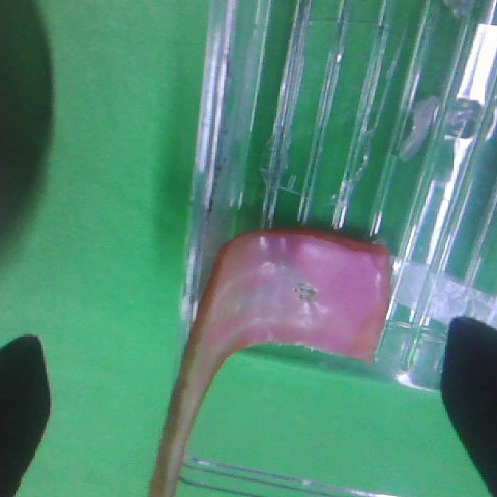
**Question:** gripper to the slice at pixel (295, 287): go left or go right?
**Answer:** right

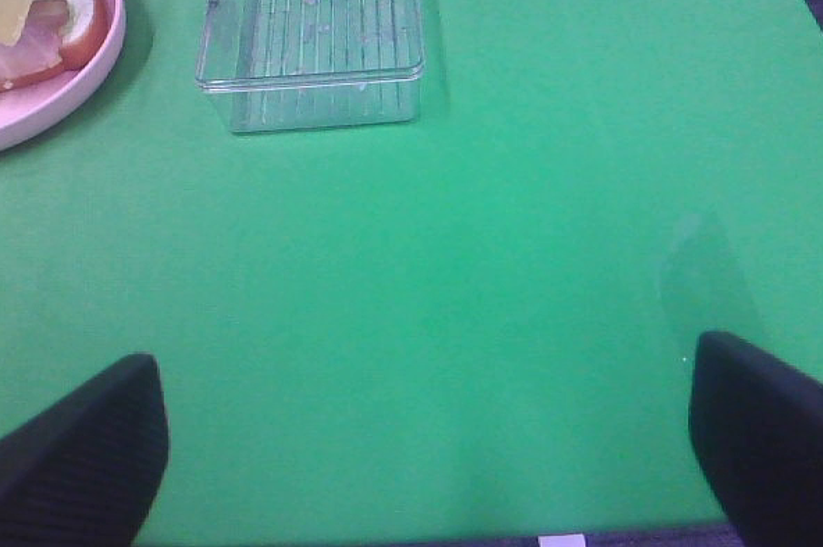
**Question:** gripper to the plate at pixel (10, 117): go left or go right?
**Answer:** left

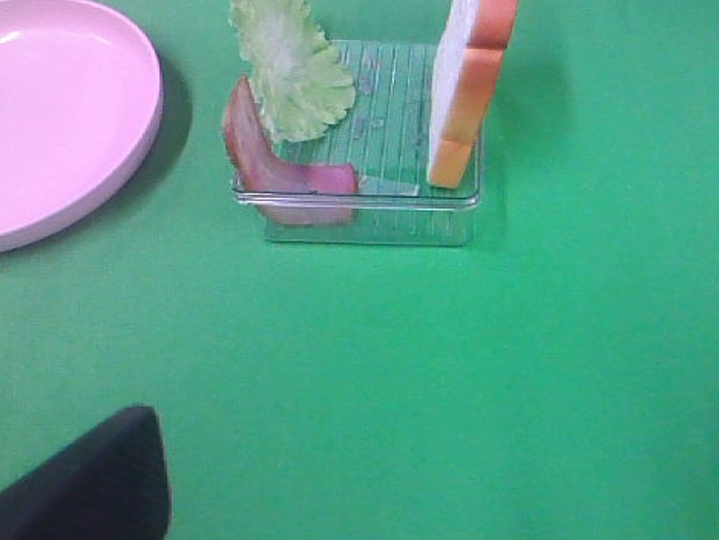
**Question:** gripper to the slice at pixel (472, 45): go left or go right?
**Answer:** right

